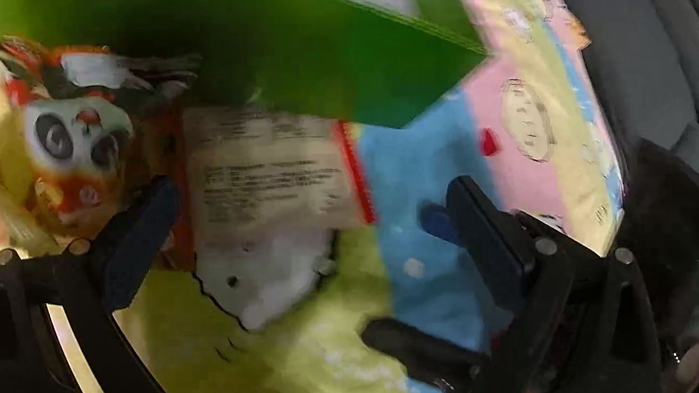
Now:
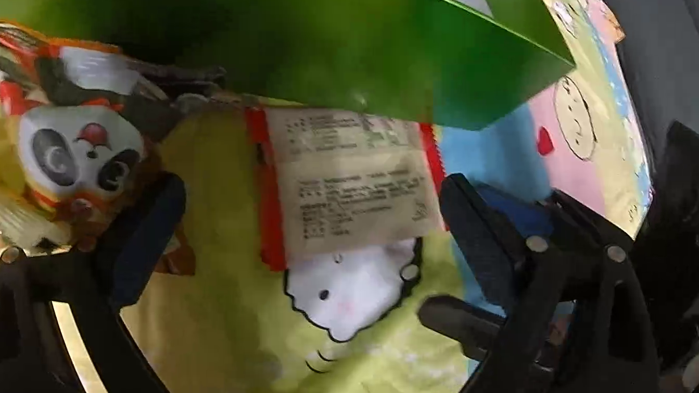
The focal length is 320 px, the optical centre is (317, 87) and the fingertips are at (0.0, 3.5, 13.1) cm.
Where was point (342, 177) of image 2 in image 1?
[246, 165]
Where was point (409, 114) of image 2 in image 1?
[328, 112]
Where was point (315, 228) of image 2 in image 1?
[218, 212]
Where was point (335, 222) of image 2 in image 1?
[239, 207]
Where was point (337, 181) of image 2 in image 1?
[240, 169]
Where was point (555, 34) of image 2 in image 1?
[470, 29]
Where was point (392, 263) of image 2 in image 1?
[302, 254]
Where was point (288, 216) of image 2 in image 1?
[195, 201]
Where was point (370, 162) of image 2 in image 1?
[275, 152]
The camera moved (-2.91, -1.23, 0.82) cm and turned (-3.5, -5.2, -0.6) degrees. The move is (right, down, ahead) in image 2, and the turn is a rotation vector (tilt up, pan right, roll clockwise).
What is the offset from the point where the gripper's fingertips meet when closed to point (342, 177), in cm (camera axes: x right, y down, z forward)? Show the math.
In image 1: (246, 165)
Lens distortion: small
With the camera's turn undone = (246, 165) rotated by (3.5, 5.2, 0.6) degrees = (276, 143)
Parallax in x = 276 - 342 = -66 px
Pixels from centre = 276 - 317 = -41 px
Depth = (focal length * move right - pixels from centre * move ahead) / parallax = (320 * (-2.91) - (-41) * 0.82) / (-66) = (-931.2 - (-33.62)) / (-66) = -897.58 / (-66) = 13.6 cm
Right of the camera = (x - centre x) * depth / focal length = (342 - 317) * 13.6 / 320 = 1.1 cm
Down from the camera = (y - centre y) * depth / focal length = (177 - 87) * 13.6 / 320 = 3.8 cm
From the fingertips = (right, down, depth) - fingertips = (1.1, 3.8, 13.6) - (0.0, 3.5, 13.1) = (1.1, 0.3, 0.5) cm
If I closed now, would that point be between the fingertips? yes
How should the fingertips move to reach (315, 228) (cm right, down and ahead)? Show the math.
In image 1: (218, 212)
Lens distortion: too large to triangulate
Depth: about 11.7 cm
Right of the camera: about -0.1 cm
Down from the camera: about 5.5 cm
From the fingertips = (right, down, depth) - fingertips = (-0.1, 5.5, 11.7) - (0.0, 3.5, 13.1) = (-0.1, 2.0, -1.4) cm
If I closed now, would that point be between the fingertips? maybe
